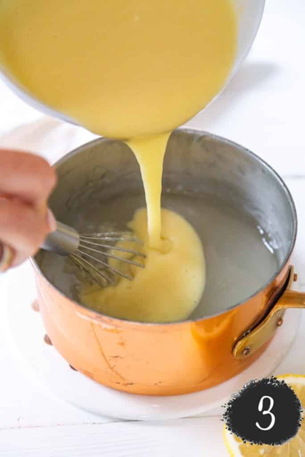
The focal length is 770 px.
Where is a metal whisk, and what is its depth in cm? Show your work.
Location: (91, 250)
Opposite edges: (45, 239), (144, 265)
Apparent span = √((144 - 45)² + (265 - 239)²) = 102 px
True span ≈ 6.8 cm
Distance = focal length × true span / apparent span = 770 × 6.8 / 102 = 51.3 cm
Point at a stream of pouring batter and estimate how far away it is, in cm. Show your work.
Location: (152, 180)
Opposite edges: (149, 137), (155, 249)
Apparent span = √((155 - 149)² + (249 - 137)²) = 112 px
True span ≈ 7.4 cm
Distance = focal length × true span / apparent span = 770 × 7.4 / 112 = 50.9 cm
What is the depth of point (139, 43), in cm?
41.9
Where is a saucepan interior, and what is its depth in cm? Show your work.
Location: (197, 194)
Opposite edges: (56, 187), (294, 230)
Apparent span = √((294 - 56)² + (230 - 187)²) = 242 px
True span ≈ 18.0 cm
Distance = focal length × true span / apparent span = 770 × 18.0 / 242 = 57.3 cm
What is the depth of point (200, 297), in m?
0.544
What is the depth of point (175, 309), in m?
0.527
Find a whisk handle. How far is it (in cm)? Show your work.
Location: (62, 240)
Opposite edges: (41, 247), (78, 235)
Apparent span = √((78 - 41)² + (247 - 235)²) = 39 px
True span ≈ 2.4 cm
Distance = focal length × true span / apparent span = 770 × 2.4 / 39 = 47.4 cm
